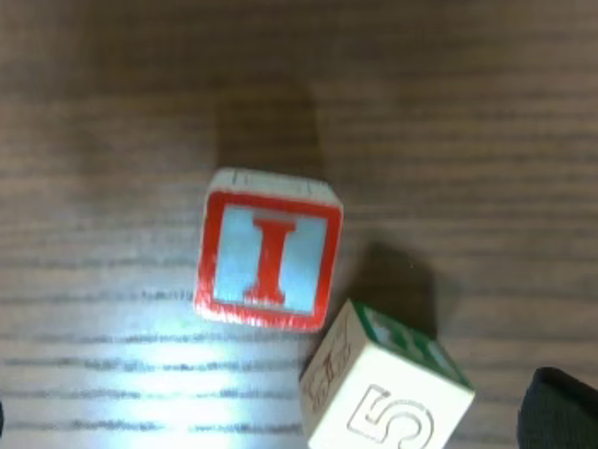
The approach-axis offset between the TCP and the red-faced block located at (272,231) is 3.5 centimetres.
